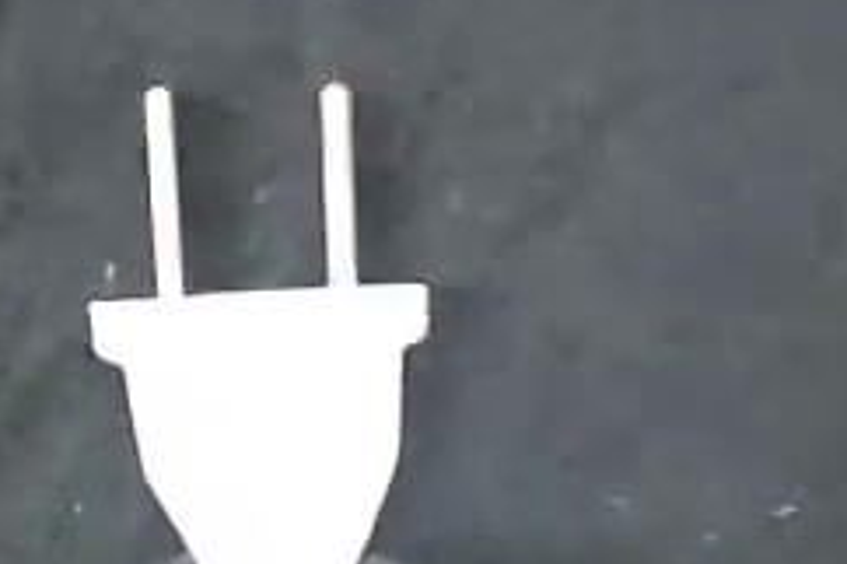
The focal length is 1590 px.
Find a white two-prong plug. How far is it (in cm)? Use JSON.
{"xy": [260, 408], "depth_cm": 11.9}
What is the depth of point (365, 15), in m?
0.121
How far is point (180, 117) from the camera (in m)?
0.120
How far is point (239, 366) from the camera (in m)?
0.118
